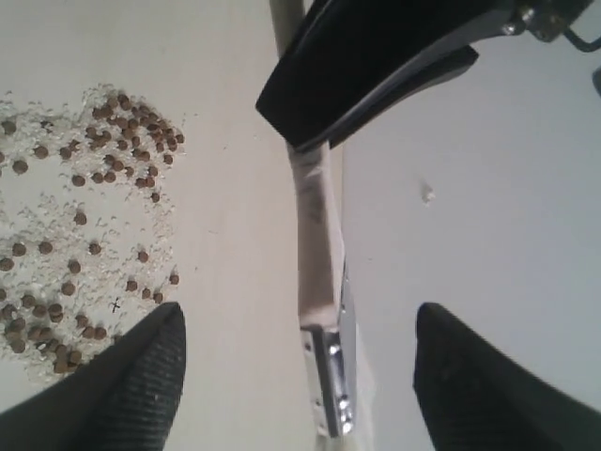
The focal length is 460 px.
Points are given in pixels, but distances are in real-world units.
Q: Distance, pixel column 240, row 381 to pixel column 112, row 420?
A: Around 40.2 centimetres.
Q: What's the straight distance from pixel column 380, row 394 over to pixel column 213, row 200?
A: Around 35.0 centimetres.
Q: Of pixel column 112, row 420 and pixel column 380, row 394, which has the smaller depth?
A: Pixel column 112, row 420.
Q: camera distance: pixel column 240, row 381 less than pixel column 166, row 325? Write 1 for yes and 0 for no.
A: 0
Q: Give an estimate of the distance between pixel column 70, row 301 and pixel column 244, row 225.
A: Around 20.3 centimetres.
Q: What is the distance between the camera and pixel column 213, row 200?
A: Around 43.7 centimetres.
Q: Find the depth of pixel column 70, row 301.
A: Around 30.0 centimetres.
